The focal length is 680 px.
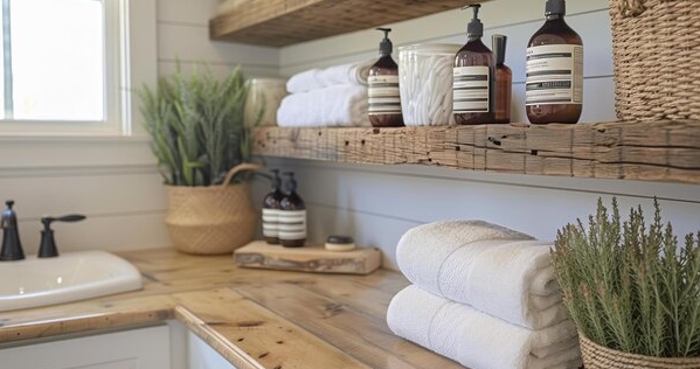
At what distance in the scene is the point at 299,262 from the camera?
172cm

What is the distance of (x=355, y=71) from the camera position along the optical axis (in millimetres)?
1491

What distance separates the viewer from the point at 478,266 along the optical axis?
1012 mm

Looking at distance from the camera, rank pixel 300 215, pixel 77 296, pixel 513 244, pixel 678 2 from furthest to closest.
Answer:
pixel 300 215 > pixel 77 296 > pixel 513 244 > pixel 678 2

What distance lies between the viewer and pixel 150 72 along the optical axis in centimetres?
198

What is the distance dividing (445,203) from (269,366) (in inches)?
26.5

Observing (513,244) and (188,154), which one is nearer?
(513,244)

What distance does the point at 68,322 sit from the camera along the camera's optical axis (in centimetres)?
129

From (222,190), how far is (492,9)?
90cm

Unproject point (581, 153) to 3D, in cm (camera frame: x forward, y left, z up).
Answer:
(90, -31, 4)

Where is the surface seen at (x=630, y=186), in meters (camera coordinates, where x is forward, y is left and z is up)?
(1.16, -0.48, 0.00)

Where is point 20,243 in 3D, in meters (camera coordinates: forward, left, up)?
(1.73, 0.84, -0.15)

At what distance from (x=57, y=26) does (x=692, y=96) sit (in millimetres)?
1680

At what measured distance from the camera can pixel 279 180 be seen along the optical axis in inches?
74.0

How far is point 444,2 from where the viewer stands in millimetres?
1453

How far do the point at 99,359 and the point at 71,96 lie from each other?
2.88 feet

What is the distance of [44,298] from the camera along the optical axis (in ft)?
4.56

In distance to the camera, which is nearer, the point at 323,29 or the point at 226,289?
the point at 226,289

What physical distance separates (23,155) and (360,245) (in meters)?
0.93

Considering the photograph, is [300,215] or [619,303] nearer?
[619,303]

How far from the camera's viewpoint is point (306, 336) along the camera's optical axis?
3.91ft

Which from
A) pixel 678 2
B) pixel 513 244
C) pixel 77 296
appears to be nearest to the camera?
pixel 678 2

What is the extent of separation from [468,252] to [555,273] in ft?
0.53
